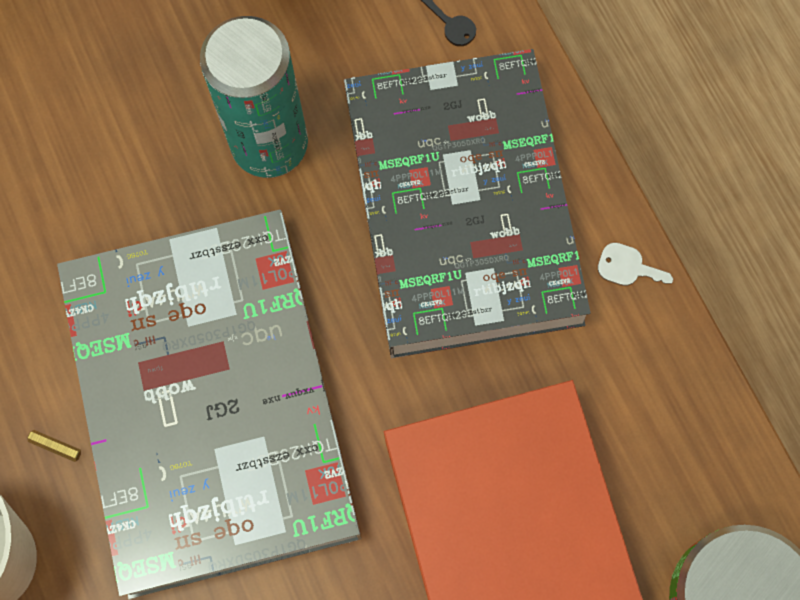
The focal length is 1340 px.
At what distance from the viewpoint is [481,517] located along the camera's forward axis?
31.35 inches

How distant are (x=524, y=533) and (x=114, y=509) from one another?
0.249m

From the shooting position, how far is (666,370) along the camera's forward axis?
861 millimetres

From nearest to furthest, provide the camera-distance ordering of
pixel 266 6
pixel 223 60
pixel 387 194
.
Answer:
1. pixel 223 60
2. pixel 387 194
3. pixel 266 6

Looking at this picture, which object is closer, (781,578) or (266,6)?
(781,578)

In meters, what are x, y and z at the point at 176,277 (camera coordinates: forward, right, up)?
(0.858, -0.143, 0.014)

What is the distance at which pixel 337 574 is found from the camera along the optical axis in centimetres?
82.8

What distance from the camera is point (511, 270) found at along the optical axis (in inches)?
33.52

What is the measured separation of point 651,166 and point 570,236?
2.467 ft

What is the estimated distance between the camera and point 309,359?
84.0 centimetres

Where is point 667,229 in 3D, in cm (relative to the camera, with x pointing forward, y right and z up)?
(155.3, 31.1, 8.2)

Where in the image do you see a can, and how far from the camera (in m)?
(255, 95), 0.780 m

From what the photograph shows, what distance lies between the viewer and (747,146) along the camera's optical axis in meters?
1.581

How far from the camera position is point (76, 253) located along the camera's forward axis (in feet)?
2.927

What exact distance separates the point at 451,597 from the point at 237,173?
320 millimetres

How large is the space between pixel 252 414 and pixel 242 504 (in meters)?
0.056

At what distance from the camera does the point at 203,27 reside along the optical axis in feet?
3.079

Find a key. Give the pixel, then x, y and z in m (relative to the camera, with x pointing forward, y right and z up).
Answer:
(627, 266), at (0.878, 0.150, 0.022)

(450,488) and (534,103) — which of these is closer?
(450,488)
